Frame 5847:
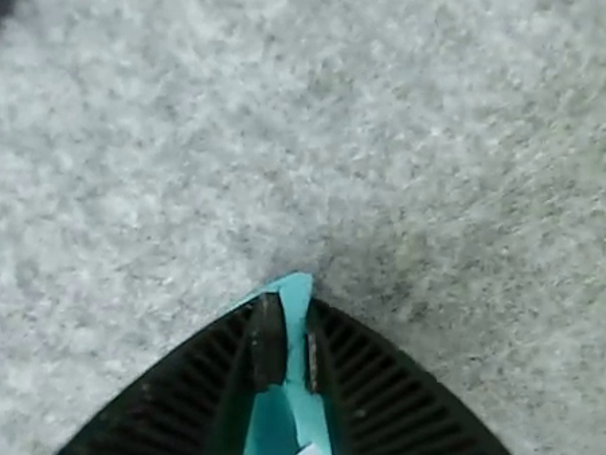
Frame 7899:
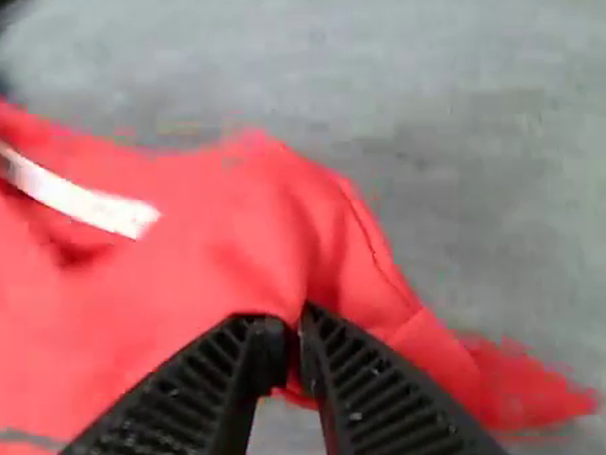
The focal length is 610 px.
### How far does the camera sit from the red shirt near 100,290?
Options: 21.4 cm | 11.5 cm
21.4 cm

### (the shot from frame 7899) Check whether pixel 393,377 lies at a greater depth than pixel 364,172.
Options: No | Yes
No

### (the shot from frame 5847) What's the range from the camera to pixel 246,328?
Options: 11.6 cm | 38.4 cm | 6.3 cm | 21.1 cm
11.6 cm

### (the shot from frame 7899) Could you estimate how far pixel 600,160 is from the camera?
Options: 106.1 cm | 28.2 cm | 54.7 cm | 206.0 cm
28.2 cm

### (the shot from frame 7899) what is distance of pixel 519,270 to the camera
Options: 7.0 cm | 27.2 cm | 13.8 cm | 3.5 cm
27.2 cm

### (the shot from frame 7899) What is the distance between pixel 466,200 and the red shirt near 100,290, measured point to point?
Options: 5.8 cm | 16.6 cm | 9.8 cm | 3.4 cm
16.6 cm

